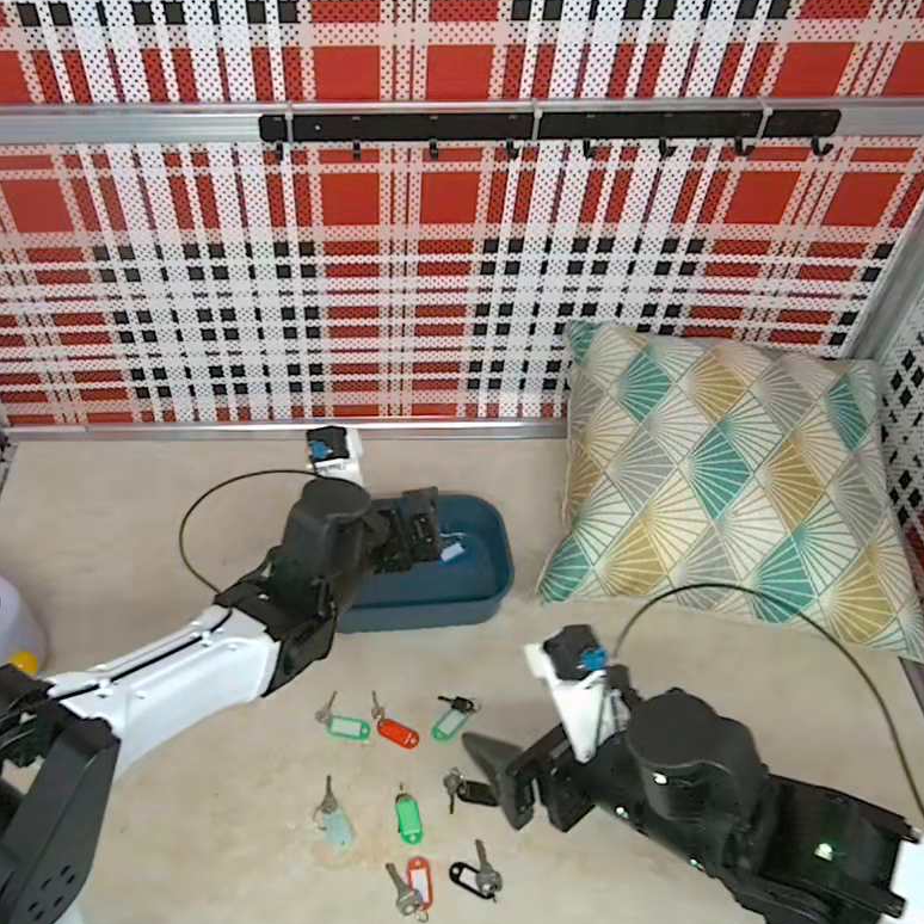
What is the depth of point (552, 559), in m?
1.00
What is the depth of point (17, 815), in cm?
46.8
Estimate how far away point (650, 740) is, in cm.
53.6
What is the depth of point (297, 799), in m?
0.90
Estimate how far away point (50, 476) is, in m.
1.20
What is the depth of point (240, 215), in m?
1.03
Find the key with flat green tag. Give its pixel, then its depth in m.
(351, 730), 0.949 m
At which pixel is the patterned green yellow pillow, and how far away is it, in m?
(676, 482), 0.968 m
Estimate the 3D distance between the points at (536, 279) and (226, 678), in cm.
72.6
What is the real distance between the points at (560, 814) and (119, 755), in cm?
32.5
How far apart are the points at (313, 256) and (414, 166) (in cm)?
17.2
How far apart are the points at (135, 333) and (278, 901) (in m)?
0.73
